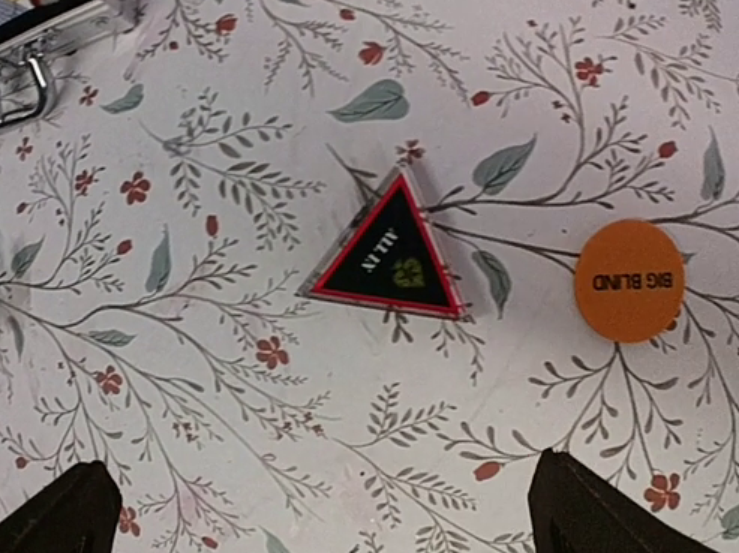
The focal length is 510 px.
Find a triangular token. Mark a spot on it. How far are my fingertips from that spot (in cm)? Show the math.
Where the fingertips would meet: at (320, 494), depth ≈ 9.3 cm
Triangular token: at (382, 264), depth ≈ 20.0 cm
Forward = object depth − fingertip depth = 20.0 − 9.3 = 10.7 cm
Right of the fingertips ≈ 2.6 cm
Down from the fingertips ≈ -4.0 cm
Total distance = √(forward² + right² + down²) = √(10.7² + 2.6² + (-4.0)²) = 11.7 cm
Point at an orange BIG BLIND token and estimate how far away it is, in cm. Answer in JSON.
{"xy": [630, 273], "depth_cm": 17.4}
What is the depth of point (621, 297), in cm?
17.4
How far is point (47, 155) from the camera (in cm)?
26.3
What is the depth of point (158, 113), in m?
0.245
